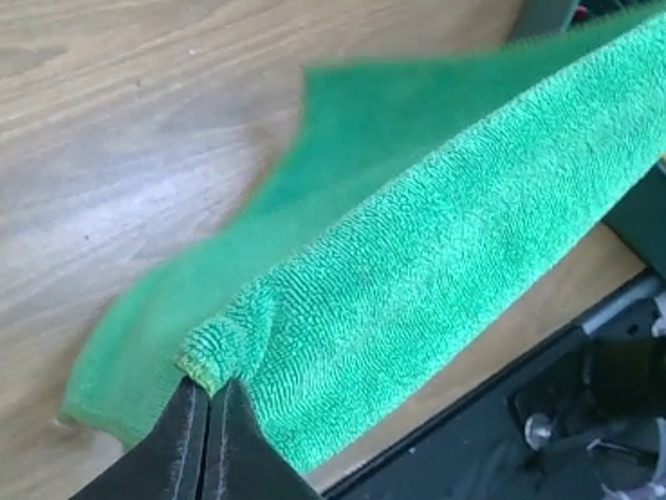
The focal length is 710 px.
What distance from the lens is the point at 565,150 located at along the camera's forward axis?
0.202 metres

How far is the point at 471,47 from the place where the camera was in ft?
1.982

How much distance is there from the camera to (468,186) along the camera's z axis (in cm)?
18.8

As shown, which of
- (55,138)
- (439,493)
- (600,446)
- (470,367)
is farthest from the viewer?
(600,446)

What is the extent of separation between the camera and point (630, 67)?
0.699ft

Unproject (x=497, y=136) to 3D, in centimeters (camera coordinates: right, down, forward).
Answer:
(4.2, -3.0, 19.5)

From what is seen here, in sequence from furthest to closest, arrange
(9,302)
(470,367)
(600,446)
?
1. (600,446)
2. (470,367)
3. (9,302)

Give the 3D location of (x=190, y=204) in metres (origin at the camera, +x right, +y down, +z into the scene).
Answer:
(-0.089, -0.028, 0.435)

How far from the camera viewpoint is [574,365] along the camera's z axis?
1.913 feet

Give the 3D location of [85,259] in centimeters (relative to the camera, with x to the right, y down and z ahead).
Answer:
(-14.2, 0.5, 39.1)

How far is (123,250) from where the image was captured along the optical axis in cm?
40.5

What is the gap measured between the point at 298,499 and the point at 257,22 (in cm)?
45.2

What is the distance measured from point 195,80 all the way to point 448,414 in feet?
0.956

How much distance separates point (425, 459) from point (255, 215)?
0.678 feet

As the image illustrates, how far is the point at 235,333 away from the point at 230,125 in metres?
0.333

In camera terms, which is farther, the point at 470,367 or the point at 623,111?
the point at 470,367

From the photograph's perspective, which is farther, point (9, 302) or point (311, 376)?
point (9, 302)

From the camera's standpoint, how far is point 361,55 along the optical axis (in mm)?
536

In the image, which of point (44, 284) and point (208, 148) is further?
point (208, 148)

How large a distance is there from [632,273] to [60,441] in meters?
0.512

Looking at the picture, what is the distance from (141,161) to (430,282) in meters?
0.286

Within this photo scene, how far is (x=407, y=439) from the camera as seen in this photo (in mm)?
491

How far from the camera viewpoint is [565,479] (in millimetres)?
560
